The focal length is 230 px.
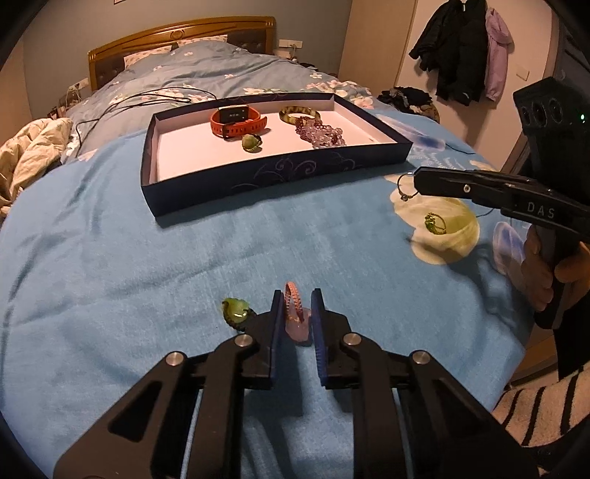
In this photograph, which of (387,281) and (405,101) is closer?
(387,281)

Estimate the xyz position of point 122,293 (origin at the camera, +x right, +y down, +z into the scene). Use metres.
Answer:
(-0.115, 0.036, 0.114)

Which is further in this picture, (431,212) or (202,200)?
(431,212)

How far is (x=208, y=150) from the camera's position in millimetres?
226

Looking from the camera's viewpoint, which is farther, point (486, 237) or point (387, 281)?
point (486, 237)

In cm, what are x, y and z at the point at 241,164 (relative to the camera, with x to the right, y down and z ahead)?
(-4.2, -5.7, 16.6)

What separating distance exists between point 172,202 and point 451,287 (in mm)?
233

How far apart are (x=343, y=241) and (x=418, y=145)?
27.7cm

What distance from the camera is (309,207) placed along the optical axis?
0.607 ft

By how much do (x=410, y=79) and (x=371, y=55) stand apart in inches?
21.90

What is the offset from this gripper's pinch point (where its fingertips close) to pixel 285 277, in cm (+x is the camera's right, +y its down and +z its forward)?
(-0.6, -1.0, 1.2)

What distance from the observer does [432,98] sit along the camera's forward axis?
1.29 m

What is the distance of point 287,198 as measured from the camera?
0.621 ft

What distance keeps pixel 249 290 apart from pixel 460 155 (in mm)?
452

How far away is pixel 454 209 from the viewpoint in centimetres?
21.6

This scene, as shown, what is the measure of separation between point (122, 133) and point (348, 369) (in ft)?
1.85

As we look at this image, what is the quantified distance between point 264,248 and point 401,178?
0.597ft

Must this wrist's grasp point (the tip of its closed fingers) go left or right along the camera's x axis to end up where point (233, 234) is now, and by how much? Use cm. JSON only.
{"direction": "left", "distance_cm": 4.5}

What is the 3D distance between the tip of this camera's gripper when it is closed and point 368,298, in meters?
0.05

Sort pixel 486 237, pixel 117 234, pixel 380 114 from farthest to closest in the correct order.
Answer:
pixel 380 114, pixel 486 237, pixel 117 234

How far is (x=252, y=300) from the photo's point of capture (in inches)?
5.07

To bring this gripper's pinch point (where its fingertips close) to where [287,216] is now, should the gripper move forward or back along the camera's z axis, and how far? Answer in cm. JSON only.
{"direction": "forward", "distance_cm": 4.5}

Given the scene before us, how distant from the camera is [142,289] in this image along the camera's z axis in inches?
4.72

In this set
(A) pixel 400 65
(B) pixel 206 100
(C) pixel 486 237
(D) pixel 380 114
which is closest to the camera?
(C) pixel 486 237

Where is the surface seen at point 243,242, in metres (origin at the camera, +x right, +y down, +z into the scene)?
(-0.036, 0.003, 0.155)

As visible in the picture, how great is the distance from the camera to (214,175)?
16.0cm

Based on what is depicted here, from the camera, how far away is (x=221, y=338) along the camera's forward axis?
0.11m
